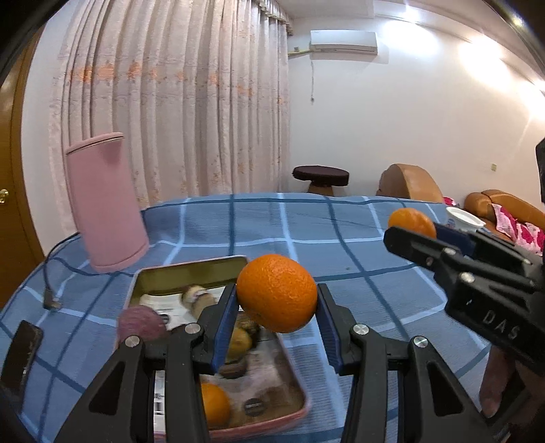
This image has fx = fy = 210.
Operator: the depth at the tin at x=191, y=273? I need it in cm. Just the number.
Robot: 24.4
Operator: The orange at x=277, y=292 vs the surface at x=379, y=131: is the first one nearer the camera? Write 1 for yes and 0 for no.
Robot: 1
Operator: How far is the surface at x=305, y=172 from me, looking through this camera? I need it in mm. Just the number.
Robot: 2038
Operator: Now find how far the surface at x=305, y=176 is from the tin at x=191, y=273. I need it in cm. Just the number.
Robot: 196.1
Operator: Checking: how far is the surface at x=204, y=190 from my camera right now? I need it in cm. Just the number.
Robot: 140.4
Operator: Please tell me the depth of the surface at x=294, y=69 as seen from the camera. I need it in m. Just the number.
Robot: 2.030
